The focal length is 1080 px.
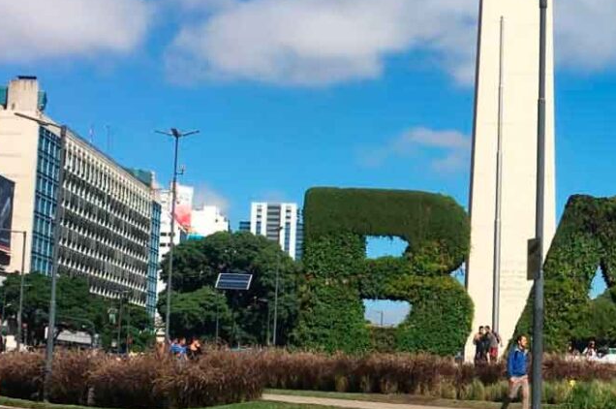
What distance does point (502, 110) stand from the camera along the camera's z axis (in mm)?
42088

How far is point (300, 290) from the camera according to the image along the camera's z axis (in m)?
38.4

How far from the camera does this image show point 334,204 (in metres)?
38.4

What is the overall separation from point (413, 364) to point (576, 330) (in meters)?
10.2

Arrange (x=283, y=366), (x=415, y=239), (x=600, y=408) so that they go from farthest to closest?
(x=415, y=239) → (x=283, y=366) → (x=600, y=408)

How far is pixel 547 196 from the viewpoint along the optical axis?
4221 cm

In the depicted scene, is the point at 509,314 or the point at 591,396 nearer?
the point at 591,396

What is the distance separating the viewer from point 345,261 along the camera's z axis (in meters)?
38.1

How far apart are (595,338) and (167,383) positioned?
18.1 metres

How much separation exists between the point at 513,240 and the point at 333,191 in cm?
834

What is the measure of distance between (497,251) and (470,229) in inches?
67.9

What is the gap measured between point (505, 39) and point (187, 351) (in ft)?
64.6

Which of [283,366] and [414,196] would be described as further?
[414,196]

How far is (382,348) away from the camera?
124 feet

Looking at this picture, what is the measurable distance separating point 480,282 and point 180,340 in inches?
567

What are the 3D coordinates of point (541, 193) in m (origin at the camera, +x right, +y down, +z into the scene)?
(3.81, -0.18, 17.69)

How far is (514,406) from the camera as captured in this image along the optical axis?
24872 mm

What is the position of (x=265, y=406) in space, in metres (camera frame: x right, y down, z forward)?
(-0.92, 4.39, 23.47)

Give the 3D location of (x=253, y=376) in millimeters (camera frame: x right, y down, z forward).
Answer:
(-1298, 4077, 25598)

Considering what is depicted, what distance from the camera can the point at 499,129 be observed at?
42.0 m

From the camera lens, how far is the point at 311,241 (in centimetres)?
3815

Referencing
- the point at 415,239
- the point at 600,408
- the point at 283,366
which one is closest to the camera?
the point at 600,408
